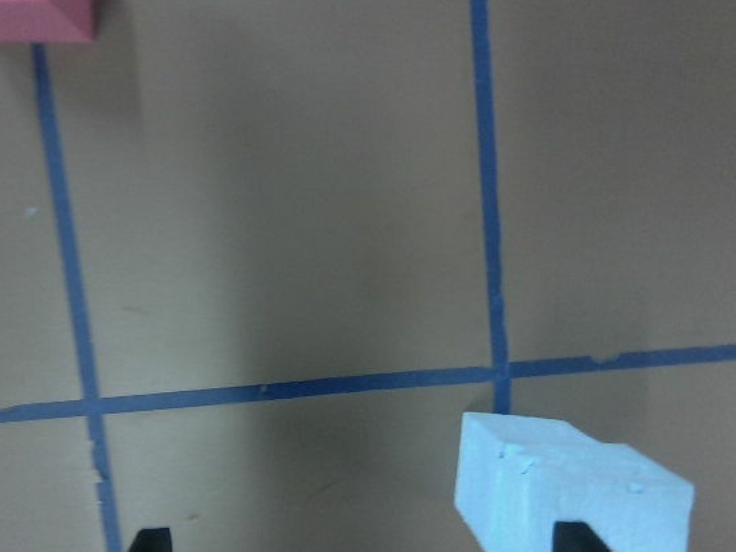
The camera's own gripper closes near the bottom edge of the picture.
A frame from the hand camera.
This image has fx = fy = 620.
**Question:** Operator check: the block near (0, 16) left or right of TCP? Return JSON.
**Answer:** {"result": "left"}

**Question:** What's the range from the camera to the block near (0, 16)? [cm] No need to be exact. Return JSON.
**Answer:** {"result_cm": 30}

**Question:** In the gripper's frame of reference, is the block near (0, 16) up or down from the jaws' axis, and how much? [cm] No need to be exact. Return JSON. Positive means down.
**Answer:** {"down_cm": -18}

